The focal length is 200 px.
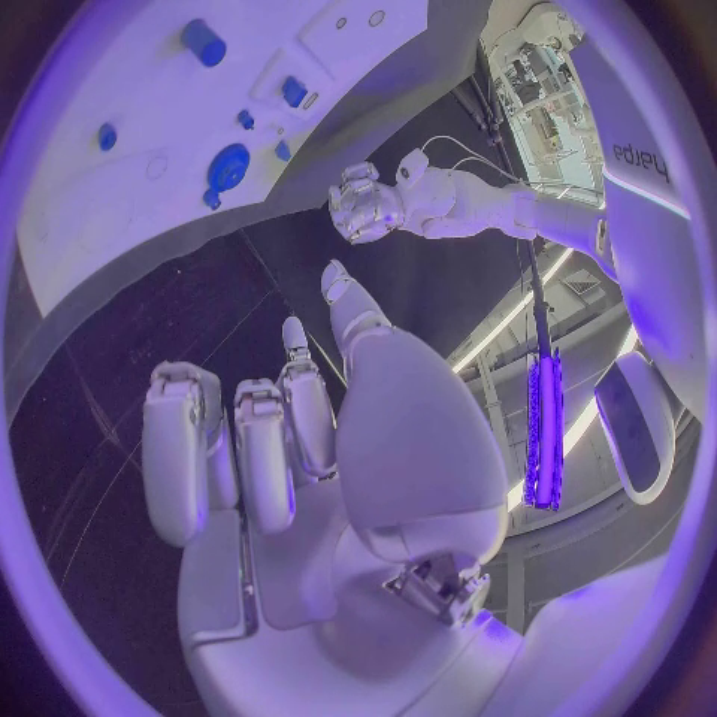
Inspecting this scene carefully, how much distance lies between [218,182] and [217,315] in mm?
674

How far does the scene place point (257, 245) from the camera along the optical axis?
2.933 feet

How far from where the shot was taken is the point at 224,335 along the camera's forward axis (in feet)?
2.436

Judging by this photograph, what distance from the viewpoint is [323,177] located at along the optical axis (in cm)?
48.3

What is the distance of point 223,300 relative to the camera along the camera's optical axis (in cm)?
75.1

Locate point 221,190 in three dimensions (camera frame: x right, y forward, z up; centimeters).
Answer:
(-17.2, 19.7, 17.7)

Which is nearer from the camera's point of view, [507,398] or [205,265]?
[205,265]

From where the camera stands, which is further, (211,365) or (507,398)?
(507,398)

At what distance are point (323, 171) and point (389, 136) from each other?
0.274 meters

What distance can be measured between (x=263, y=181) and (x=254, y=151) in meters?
0.092

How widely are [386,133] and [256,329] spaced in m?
0.813

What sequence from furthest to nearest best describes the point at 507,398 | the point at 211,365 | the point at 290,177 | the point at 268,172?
the point at 507,398 > the point at 211,365 > the point at 290,177 > the point at 268,172

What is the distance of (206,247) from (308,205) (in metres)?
0.484

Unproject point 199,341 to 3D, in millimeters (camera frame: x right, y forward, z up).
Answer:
(-598, 654, 52)

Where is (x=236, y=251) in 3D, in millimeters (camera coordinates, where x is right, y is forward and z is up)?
(-547, 814, 404)

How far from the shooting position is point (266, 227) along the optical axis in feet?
2.814

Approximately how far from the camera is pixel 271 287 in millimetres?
971

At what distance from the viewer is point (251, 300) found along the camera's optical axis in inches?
34.22

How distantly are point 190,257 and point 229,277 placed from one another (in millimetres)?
193

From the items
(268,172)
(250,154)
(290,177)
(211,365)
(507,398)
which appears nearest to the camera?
(250,154)

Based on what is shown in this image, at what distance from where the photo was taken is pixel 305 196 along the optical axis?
1.688 ft

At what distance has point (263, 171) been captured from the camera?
0.261 metres
